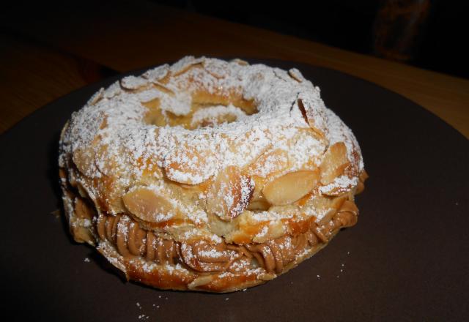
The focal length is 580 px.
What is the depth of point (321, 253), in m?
0.194
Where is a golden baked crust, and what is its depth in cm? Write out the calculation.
Pixel: (208, 173)
Endpoints: (61, 178), (364, 171)
Size in pixels = √((364 − 61)² + (178 − 171)²) = 303 px
Actual size ≈ 9.5 cm
Depth = focal length × actual size / size in pixels = 580 × 9.5 / 303 = 18.2 cm
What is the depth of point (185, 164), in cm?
17.3
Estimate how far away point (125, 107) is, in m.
0.195
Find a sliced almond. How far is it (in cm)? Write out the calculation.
Pixel: (290, 186)
Endpoints: (265, 197), (319, 176)
Size in pixels = √((319 − 265)² + (197 − 176)²) = 58 px
Actual size ≈ 1.8 cm
Depth = focal length × actual size / size in pixels = 580 × 1.8 / 58 = 18.0 cm
